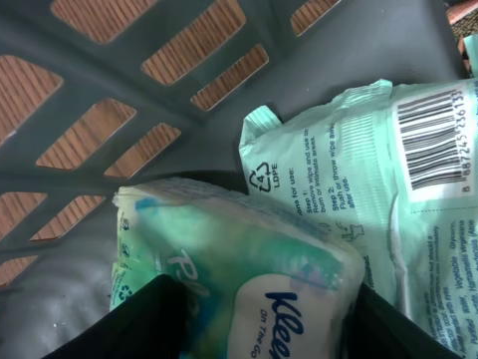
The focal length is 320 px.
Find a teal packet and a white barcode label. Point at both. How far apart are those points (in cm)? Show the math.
Teal packet: at (425, 164), depth ~ 7.4 cm
White barcode label: at (434, 126), depth ~ 7.2 cm
Offset in the image plane ~ 0.8 cm
Depth offset = 7.4 - 7.2 = 0.2 cm
Total distance = sqrt(offset in the image plane**2 + depth offset**2) = sqrt(0.8**2 + 0.2**2) = 0.8 cm
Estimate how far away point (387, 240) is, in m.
0.081
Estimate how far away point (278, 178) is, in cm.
9.3
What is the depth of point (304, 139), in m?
0.089
